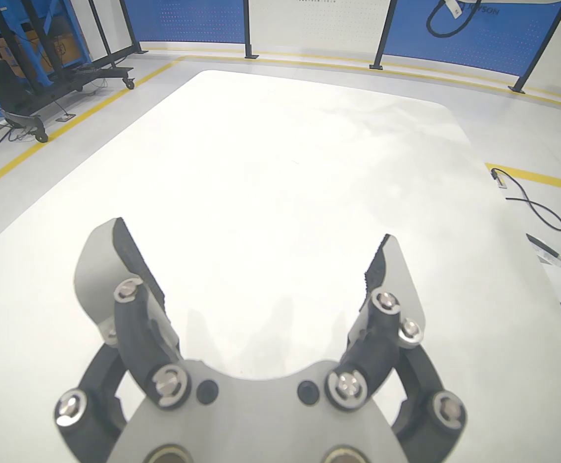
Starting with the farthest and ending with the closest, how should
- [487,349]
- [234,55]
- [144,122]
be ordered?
[234,55] > [144,122] > [487,349]

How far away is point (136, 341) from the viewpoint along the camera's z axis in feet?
0.213

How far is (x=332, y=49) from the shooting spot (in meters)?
2.545

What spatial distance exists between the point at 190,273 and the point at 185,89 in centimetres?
46.3

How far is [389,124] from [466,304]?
35.4cm

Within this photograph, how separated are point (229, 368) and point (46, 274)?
195mm

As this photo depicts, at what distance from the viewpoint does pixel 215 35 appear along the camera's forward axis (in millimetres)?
2628

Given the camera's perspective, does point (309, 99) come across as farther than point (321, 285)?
Yes

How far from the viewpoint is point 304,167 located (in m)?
0.339

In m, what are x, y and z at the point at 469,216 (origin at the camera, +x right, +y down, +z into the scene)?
(0.239, -0.018, 0.307)

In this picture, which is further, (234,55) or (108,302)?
(234,55)

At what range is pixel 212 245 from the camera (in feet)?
0.783

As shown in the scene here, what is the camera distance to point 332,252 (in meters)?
0.249

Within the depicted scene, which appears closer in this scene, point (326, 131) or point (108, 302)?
point (108, 302)

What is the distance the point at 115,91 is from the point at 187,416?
111.06 inches

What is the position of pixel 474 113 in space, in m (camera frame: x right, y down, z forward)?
(1.633, -0.992, 1.981)

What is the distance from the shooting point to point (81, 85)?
71.39 inches

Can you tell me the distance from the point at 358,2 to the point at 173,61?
210.9 centimetres

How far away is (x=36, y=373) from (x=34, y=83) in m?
2.534

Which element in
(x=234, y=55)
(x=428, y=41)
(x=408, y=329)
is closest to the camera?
(x=408, y=329)

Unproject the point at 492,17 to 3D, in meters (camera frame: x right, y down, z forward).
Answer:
(2.004, -2.004, 2.049)

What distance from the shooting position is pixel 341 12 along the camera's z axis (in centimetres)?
226.8

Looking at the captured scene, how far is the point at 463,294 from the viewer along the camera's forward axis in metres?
0.233
